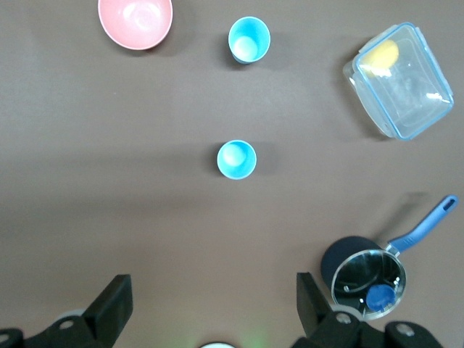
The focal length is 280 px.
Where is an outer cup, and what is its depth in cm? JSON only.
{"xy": [249, 34], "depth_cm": 55.8}
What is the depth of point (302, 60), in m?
0.602
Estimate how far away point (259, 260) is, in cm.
69.3
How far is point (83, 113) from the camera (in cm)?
60.2
